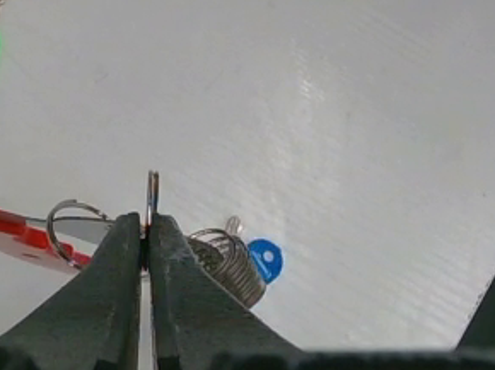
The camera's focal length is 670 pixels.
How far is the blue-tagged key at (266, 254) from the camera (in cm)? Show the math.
True size ≈ 2.0 cm
Endpoints: (259, 240), (278, 276)
Size in the image = √((278 - 259)² + (276 - 240)²) = 41 px
Distance = focal length × true size / size in the image = 670 × 2.0 / 41 = 32.7 cm
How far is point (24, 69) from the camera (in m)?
0.37
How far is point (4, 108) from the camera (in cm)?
36.5
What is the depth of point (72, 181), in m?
0.35
